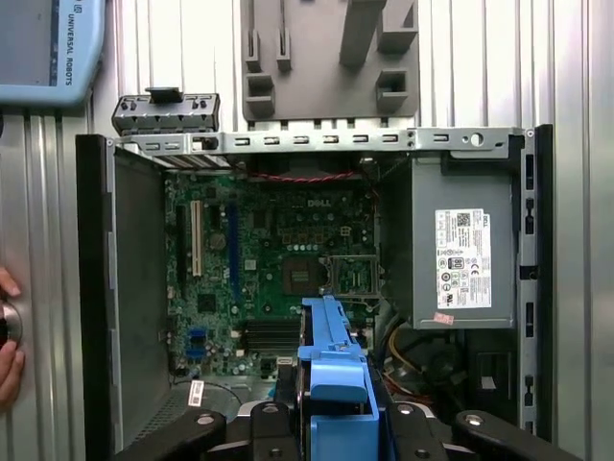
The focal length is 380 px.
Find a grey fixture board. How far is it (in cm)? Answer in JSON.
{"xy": [322, 58], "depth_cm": 44.5}
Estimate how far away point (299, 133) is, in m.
0.281
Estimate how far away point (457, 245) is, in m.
0.296
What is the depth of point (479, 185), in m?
0.294
